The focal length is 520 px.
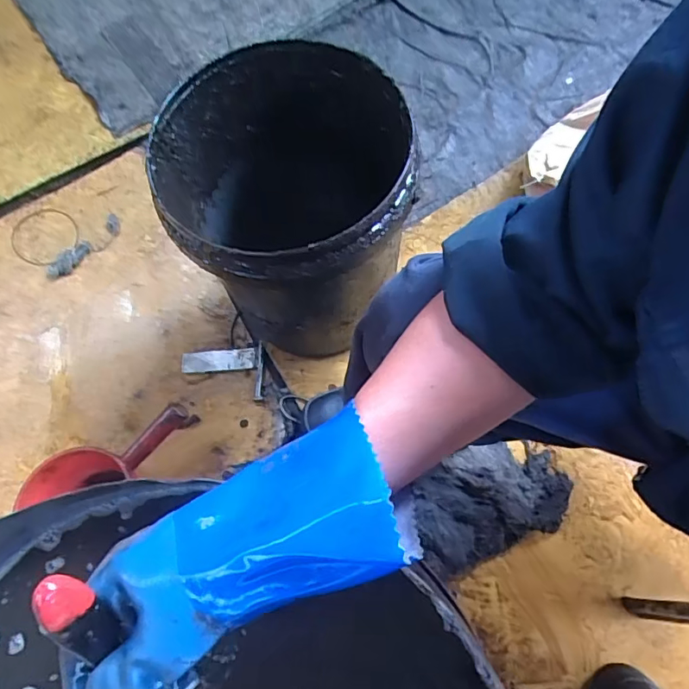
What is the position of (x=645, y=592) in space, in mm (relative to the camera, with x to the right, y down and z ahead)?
(396, 327, 681)

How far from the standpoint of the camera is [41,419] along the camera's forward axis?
0.822 meters

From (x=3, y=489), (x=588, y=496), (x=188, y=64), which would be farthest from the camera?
(x=188, y=64)

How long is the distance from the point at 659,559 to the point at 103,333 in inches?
35.21

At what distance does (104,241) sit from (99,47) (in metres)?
0.440

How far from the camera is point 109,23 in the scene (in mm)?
1060

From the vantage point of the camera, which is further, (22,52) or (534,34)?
(22,52)

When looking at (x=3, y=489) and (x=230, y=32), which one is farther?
(x=230, y=32)

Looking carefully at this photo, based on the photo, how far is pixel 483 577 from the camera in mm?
704

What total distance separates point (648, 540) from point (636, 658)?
14.6 centimetres

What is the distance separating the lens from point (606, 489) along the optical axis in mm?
721

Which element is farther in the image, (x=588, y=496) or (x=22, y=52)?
(x=22, y=52)

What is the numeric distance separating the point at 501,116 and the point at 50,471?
0.879 meters

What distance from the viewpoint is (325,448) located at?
28.2cm

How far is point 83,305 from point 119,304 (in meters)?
0.063

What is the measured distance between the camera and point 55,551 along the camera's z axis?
477 mm

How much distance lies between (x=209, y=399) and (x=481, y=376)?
60.4 centimetres

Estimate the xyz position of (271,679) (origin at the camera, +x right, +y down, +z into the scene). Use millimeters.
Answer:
(-60, 278, 428)

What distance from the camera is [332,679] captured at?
43.2 centimetres

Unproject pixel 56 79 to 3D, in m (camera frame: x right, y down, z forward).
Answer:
(-0.570, -0.525, 1.024)

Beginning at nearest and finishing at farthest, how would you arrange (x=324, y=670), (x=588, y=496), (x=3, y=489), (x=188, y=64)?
(x=324, y=670)
(x=588, y=496)
(x=3, y=489)
(x=188, y=64)

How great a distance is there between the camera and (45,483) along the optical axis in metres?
0.742

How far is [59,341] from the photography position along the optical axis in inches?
33.80
